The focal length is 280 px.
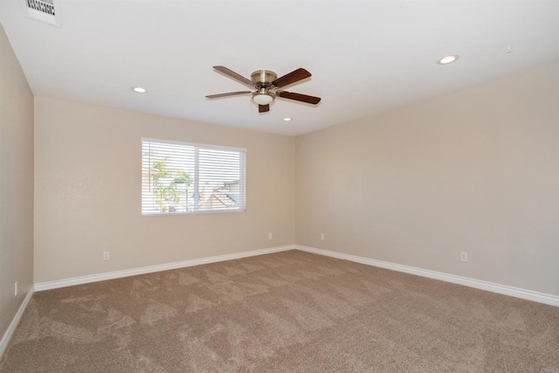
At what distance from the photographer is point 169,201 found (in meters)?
4.61

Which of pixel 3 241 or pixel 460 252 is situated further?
pixel 460 252

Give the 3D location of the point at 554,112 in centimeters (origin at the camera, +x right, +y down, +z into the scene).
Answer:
(287, -77, 292)

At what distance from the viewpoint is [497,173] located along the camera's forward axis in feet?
10.9

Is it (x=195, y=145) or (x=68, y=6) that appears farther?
(x=195, y=145)

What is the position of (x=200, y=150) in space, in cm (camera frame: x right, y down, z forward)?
(-140, -63, 495)

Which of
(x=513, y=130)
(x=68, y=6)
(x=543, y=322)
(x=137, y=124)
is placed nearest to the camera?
(x=68, y=6)

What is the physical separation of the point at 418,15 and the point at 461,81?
167 centimetres

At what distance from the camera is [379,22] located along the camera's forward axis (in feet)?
7.05

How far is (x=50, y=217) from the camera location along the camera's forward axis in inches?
145

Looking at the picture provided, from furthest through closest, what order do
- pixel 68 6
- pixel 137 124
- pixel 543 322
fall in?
pixel 137 124, pixel 543 322, pixel 68 6

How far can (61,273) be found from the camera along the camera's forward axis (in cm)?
372

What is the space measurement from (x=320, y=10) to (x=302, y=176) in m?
4.20

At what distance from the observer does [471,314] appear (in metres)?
2.75

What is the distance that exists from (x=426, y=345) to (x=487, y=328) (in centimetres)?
71

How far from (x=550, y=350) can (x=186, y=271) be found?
420 centimetres

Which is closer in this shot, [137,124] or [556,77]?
[556,77]

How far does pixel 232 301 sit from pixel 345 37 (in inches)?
113

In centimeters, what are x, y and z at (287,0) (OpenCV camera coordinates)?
(6, -125, 189)

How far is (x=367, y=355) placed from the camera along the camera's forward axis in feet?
6.86

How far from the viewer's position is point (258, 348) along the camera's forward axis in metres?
2.19

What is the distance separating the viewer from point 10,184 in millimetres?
2469

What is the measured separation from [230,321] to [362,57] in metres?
2.81
